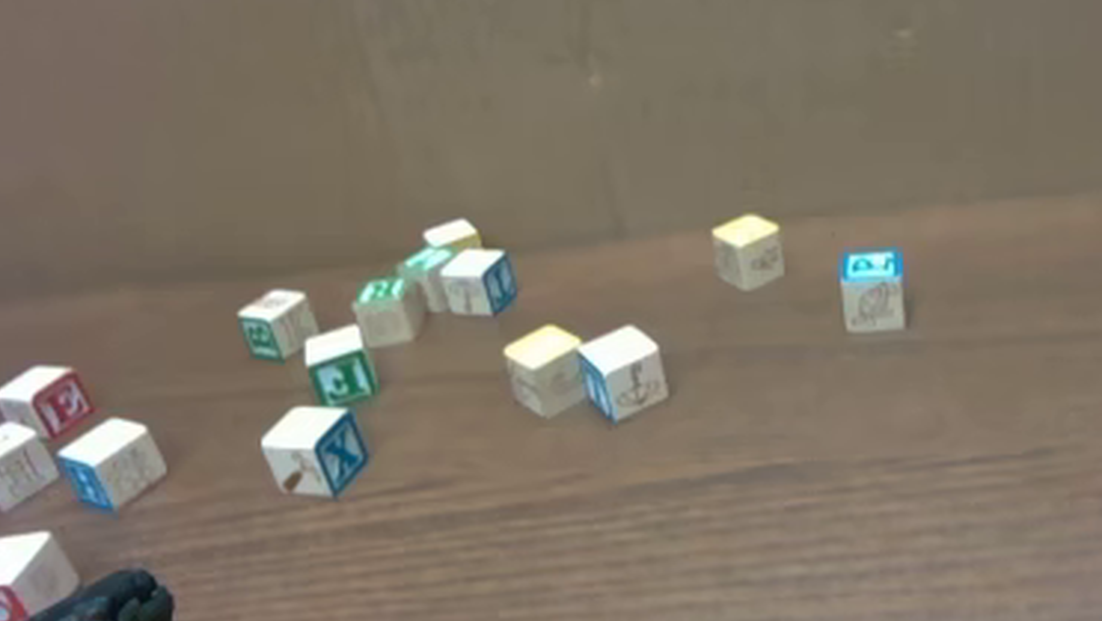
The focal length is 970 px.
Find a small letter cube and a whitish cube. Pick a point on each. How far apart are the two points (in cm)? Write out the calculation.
Small letter cube: at (7, 467), depth ≈ 47.7 cm
Whitish cube: at (625, 384), depth ≈ 45.3 cm
Gap across the image ≈ 31.4 cm
Depth gap = 47.7 − 45.3 = 2.4 cm
Total distance = √(gap across the image² + depth gap²) = √(31.4² + 2.4²) = 31.5 cm
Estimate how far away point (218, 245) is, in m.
0.732
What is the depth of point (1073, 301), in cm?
48.1
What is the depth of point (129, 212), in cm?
73.4
